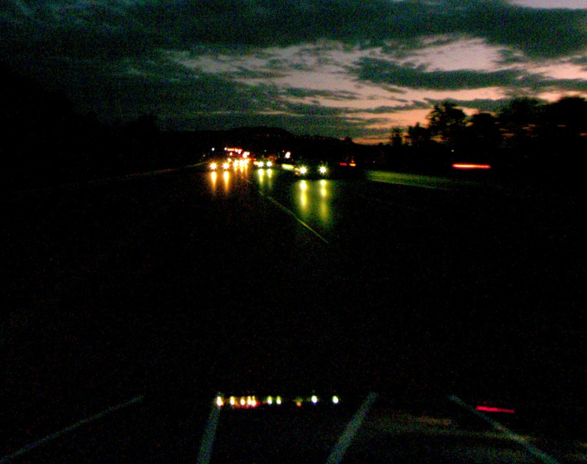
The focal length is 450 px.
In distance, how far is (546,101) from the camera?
4934cm

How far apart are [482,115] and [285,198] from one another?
49.5 metres

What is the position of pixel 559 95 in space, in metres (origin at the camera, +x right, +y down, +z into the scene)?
(25.75, -13.30, 45.98)

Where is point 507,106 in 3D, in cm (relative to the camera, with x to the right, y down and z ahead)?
(2400, -1413, 5236)

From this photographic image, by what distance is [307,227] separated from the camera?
36.0 ft

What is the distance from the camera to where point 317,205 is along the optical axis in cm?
1580

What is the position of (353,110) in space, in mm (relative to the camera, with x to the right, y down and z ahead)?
(5945, -10943, 40621)

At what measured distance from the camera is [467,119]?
65.9 metres

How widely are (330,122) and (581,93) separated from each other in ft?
77.6

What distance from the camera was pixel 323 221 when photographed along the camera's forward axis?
12.0 metres

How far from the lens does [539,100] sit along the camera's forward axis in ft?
165

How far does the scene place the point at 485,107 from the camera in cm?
5929

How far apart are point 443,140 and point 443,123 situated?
282cm

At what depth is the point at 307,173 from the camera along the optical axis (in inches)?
1486

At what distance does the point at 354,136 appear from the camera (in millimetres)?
41457
